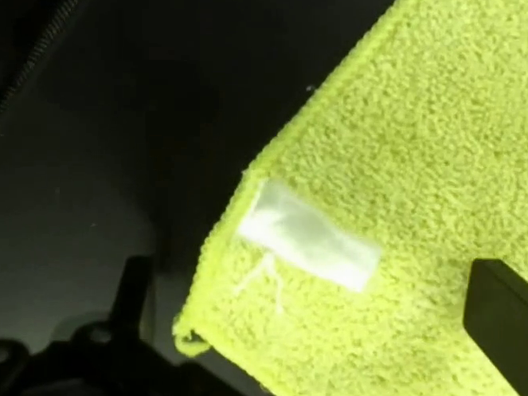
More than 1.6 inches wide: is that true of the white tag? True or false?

false

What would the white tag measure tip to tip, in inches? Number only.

1.5

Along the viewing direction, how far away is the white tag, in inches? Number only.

6.4

